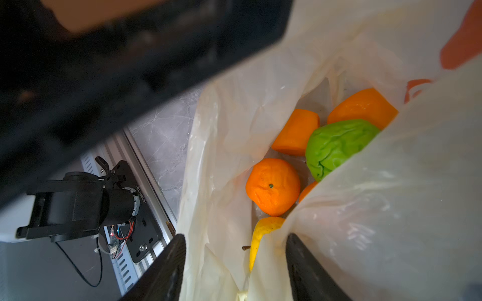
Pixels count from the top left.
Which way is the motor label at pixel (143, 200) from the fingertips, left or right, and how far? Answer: 19.1 cm to the left
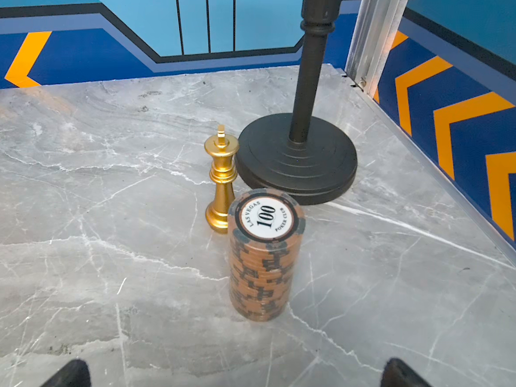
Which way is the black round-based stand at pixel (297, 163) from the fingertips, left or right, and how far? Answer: 5.3 cm to the right
